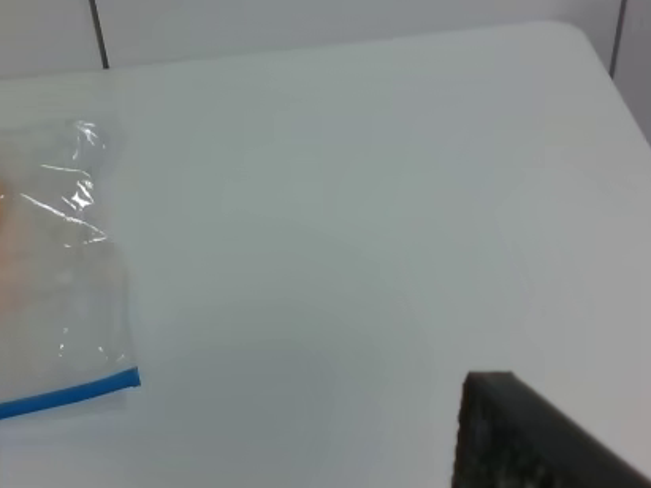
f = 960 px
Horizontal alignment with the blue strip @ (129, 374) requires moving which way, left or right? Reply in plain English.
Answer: Horizontally, the blue strip @ (129, 374) is offset from the gripper to the left.
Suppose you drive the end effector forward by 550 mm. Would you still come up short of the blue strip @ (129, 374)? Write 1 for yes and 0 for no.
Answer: 0
